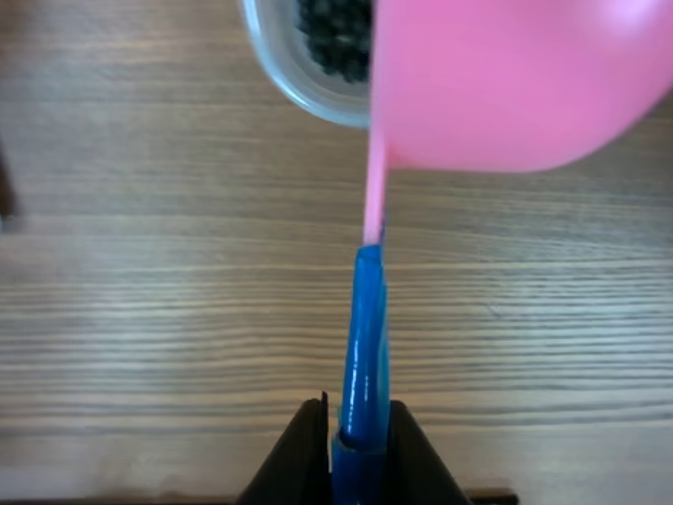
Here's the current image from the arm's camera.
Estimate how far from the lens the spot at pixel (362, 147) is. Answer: ~25.6 centimeters.
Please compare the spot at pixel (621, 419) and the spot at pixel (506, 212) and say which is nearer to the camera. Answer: The spot at pixel (506, 212).
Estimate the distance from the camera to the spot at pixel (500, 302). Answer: ~29.9 centimeters.
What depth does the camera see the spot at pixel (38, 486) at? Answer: ~40.2 centimeters.
